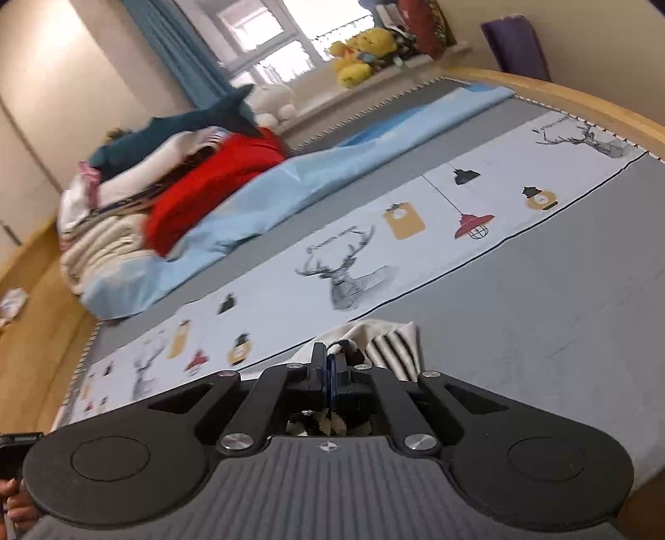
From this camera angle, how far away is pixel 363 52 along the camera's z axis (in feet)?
3.779

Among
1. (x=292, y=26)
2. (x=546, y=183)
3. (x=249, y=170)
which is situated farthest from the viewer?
(x=292, y=26)

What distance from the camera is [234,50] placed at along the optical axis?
5.415 feet

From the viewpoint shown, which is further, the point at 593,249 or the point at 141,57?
the point at 141,57

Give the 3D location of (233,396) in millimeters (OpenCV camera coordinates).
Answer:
(-27, 33, 80)

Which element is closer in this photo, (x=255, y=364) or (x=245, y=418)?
(x=245, y=418)

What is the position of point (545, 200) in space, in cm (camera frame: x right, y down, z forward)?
(35.6, -13.1, 41.3)

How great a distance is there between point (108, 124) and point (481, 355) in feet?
5.661

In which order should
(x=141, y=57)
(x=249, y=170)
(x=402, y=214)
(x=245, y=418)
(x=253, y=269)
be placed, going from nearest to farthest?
1. (x=245, y=418)
2. (x=402, y=214)
3. (x=253, y=269)
4. (x=249, y=170)
5. (x=141, y=57)

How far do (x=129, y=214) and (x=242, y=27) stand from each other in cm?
159.1

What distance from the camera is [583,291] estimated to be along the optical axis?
0.286m

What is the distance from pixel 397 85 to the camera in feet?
3.872

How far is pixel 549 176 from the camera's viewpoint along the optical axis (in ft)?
1.440

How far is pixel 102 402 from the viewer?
734mm

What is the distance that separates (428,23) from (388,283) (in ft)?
4.158

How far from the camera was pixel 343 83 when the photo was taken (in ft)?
3.879

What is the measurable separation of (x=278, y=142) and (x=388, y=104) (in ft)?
1.675

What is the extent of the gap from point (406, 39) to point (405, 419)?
1.603 metres

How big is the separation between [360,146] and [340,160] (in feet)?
0.312

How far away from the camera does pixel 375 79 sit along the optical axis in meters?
1.165

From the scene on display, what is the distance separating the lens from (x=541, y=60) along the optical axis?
31.10 inches

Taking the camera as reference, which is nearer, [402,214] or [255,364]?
[255,364]

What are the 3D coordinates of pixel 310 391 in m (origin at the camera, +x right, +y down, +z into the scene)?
(-0.006, 0.034, 0.091)
